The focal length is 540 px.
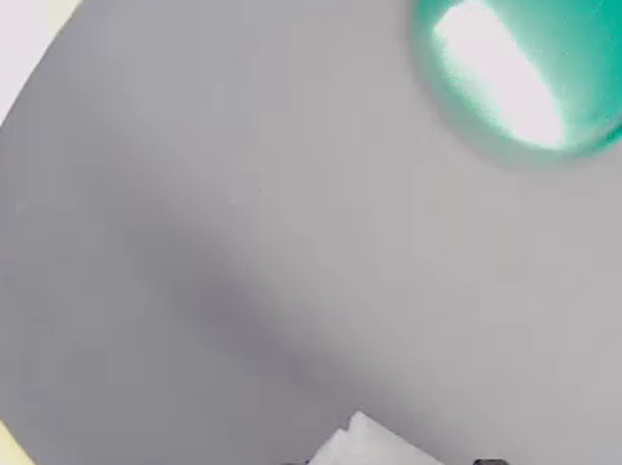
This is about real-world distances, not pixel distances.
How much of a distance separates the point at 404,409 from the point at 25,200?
0.15 metres

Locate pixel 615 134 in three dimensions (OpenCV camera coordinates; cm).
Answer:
(9.3, -2.9, 14.1)

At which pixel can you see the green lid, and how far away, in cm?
(536, 57), 14.3 cm

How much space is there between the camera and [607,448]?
0.490 ft

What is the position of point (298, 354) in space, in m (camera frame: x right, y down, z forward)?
(-0.005, 0.037, 0.158)

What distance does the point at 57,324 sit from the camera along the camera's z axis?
0.550 ft

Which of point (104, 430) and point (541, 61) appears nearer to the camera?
point (541, 61)

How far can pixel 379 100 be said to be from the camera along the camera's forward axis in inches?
6.00

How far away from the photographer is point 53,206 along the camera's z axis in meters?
0.17

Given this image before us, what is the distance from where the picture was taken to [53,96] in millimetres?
165

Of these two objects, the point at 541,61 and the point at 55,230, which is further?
the point at 55,230

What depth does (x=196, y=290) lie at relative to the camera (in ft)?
0.53

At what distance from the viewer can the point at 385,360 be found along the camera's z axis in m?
0.16

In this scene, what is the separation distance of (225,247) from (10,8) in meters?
0.16

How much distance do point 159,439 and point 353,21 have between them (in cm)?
15.6

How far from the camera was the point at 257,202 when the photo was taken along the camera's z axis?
15.8cm

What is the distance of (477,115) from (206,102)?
3.22 inches
